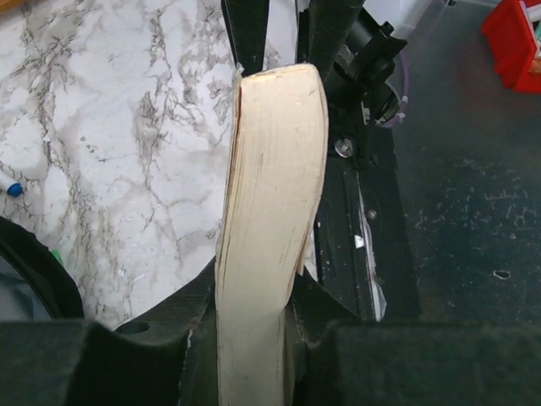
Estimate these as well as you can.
[request] Is it point (315, 301) or point (174, 137) that's farther from the camera?
[reply] Point (174, 137)
[request] How far does point (451, 9) lie from the point of view of this shot? Roughly is fine.
[reply] Approximately 71 centimetres
[request] the camera and point (401, 155) more than 30 centimetres apart? Yes or no?
[reply] Yes
[request] Point (160, 154) is less than 60 centimetres from camera, true? Yes or no?
[reply] Yes
[request] What's the depth of point (44, 325) in this frame? Roughly is fine.
[reply] Approximately 3 centimetres
[request] At what distance from the camera does point (0, 174) appear? Roughly is fine.
[reply] Approximately 40 centimetres
